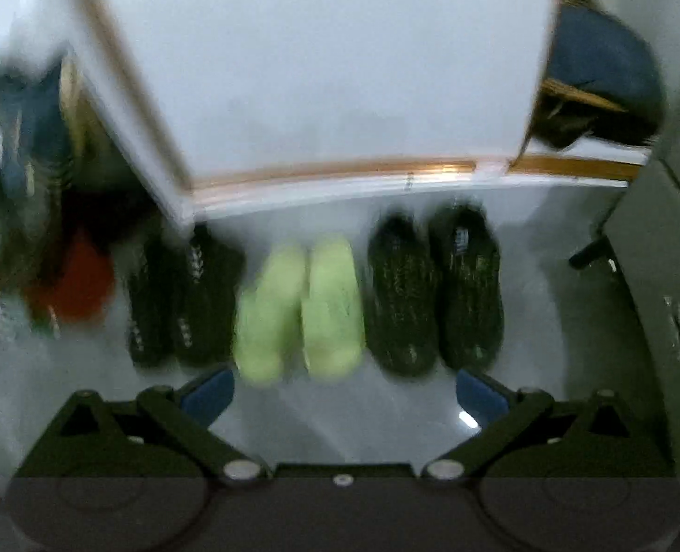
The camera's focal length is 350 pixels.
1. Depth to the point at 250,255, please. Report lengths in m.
0.627 metres
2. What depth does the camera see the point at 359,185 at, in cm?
52.4 centimetres
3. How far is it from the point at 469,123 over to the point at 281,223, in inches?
13.5 inches
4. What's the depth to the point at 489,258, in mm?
428 millimetres
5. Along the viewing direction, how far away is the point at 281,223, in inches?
23.0 inches
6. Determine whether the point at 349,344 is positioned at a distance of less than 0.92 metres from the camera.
yes
